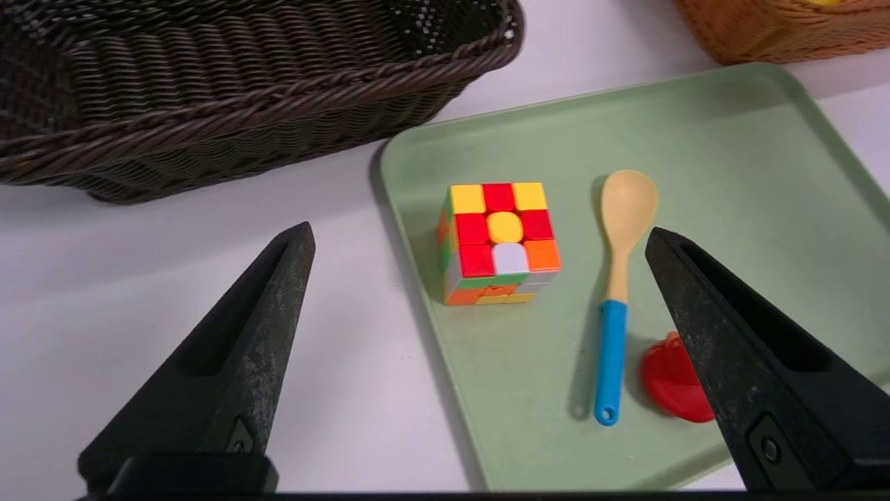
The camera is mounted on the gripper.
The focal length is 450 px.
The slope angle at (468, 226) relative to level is 1 deg.
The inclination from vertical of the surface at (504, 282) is 2 deg.
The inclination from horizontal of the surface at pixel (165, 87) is 2 deg.
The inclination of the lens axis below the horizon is 66 deg.
